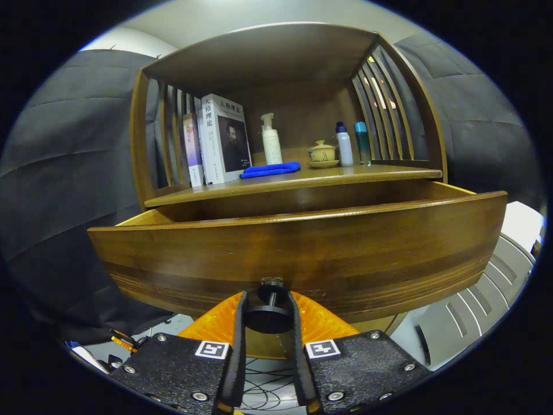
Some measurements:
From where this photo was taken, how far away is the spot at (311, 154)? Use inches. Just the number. 19.1
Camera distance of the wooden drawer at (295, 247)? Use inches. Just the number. 4.9
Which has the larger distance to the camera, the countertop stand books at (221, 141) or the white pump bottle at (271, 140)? white pump bottle
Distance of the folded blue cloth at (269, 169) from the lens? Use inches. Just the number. 18.5
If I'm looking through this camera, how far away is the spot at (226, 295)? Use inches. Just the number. 6.0
